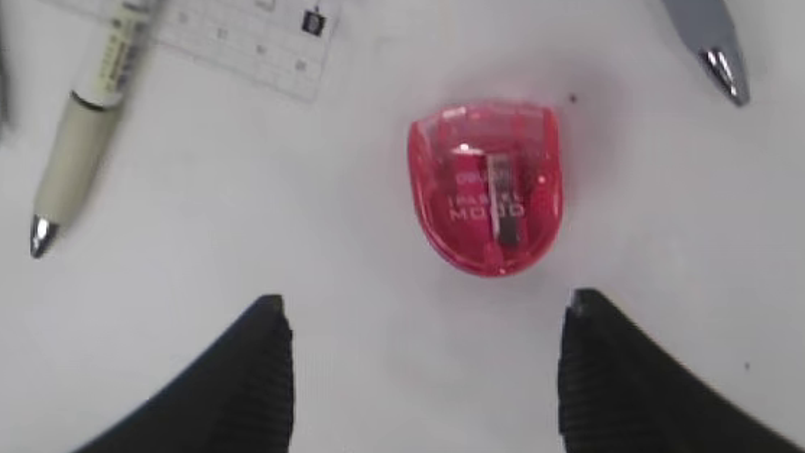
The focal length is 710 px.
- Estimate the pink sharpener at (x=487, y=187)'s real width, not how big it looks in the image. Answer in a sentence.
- The span of the pink sharpener at (x=487, y=187) from edge to edge is 36 mm.
